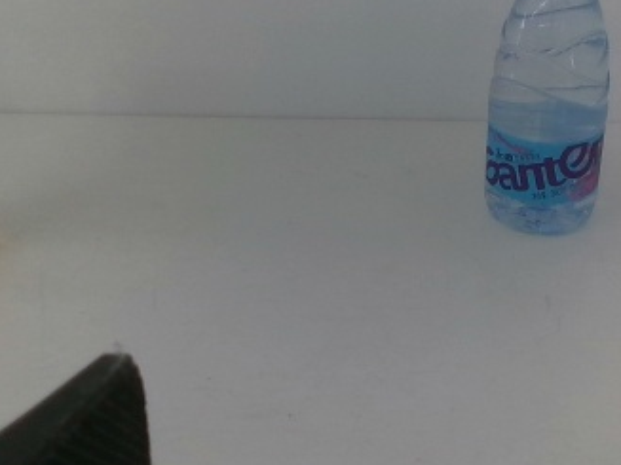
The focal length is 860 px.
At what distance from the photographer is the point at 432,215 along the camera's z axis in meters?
0.514

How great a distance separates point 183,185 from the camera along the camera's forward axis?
56.1cm

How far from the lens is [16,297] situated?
460mm

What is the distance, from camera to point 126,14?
627 millimetres

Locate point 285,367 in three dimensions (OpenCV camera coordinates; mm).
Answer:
(-11, 61, 398)

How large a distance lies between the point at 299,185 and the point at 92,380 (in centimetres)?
45.2

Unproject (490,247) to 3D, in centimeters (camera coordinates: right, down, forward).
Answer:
(10.1, 0.9, 47.8)

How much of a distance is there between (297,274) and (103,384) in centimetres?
36.0

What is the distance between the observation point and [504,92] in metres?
0.452

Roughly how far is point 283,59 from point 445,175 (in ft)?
0.512

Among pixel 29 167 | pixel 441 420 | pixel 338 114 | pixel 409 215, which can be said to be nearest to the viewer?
pixel 441 420

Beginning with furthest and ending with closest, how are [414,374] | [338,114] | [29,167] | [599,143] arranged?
1. [338,114]
2. [29,167]
3. [599,143]
4. [414,374]

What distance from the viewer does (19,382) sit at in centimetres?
39.8

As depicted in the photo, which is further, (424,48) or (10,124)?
(10,124)

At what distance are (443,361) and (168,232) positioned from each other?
19.3cm

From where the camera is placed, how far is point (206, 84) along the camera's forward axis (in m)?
0.649

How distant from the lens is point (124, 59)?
2.125ft

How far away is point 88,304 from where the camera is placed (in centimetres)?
45.0

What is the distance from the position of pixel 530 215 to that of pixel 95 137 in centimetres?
32.4

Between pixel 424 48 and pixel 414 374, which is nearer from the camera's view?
pixel 414 374

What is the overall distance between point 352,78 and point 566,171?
0.220 m

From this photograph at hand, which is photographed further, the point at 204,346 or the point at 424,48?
the point at 424,48

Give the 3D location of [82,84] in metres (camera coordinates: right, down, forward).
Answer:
(-0.173, -0.113, 0.664)
